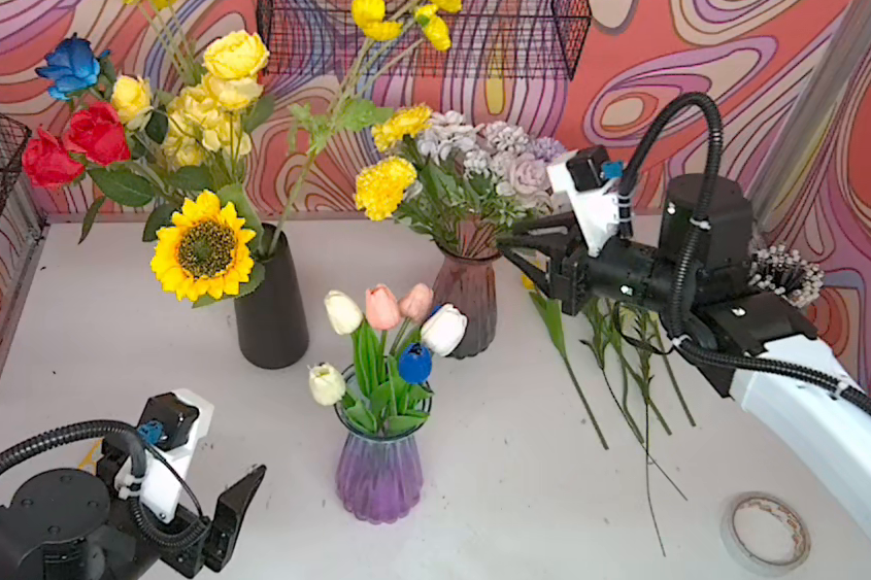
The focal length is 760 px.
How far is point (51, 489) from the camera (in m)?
0.465
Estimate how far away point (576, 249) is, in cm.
68.0
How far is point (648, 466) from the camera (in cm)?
95.2
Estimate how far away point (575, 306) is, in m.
0.697
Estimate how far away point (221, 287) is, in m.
0.661
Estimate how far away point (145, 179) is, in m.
0.751
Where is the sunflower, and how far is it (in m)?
(201, 256), 0.667 m
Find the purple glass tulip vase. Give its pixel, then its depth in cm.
(377, 483), 96.5 cm
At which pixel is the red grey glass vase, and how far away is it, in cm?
(464, 281), 97.0 cm
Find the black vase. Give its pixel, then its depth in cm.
(267, 336), 103.2 cm
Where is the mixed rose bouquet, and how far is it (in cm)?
(120, 145), 69.4 cm
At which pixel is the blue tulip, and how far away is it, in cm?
(417, 361), 67.2 cm
